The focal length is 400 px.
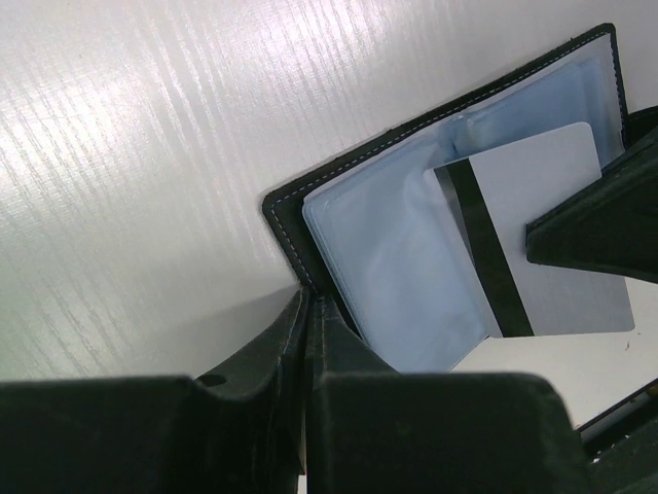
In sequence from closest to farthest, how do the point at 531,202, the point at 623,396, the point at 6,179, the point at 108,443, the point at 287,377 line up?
the point at 108,443, the point at 287,377, the point at 6,179, the point at 531,202, the point at 623,396

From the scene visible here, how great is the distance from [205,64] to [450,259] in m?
0.11

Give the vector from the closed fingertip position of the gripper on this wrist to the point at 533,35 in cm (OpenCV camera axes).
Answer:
(8.4, -10.2, 0.4)

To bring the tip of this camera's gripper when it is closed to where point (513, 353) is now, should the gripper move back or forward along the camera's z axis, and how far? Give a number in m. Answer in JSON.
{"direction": "forward", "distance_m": 0.045}

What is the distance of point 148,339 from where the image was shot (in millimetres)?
137

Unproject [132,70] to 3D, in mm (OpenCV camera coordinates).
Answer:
(-58, -53, 116)

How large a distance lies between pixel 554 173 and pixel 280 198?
0.299ft

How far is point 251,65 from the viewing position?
0.413 ft

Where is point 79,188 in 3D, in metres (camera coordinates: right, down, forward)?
(-0.076, -0.019, 0.120)

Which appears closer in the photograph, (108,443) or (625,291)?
(108,443)

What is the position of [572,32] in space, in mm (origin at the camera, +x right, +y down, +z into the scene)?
(96, -87, 158)

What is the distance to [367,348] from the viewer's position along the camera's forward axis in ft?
0.30

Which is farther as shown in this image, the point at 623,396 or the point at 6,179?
the point at 623,396

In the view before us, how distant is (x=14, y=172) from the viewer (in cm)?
11.4

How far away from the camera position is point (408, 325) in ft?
0.51

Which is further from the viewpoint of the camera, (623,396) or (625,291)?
(623,396)

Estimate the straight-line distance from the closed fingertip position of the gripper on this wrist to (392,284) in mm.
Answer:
30

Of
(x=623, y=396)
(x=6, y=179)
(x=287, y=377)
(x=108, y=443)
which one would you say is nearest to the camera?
(x=108, y=443)

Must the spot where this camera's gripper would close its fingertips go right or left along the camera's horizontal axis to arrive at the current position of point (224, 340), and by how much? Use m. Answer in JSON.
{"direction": "left", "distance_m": 0.032}

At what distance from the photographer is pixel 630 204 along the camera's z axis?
0.386 feet

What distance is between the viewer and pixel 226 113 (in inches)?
5.00

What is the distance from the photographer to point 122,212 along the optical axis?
125mm

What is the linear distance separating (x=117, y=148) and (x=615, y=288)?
0.564 ft

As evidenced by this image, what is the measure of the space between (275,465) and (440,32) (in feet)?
0.47

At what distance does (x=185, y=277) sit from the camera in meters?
0.14

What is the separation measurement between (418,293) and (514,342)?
0.07 m

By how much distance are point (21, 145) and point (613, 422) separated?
327mm
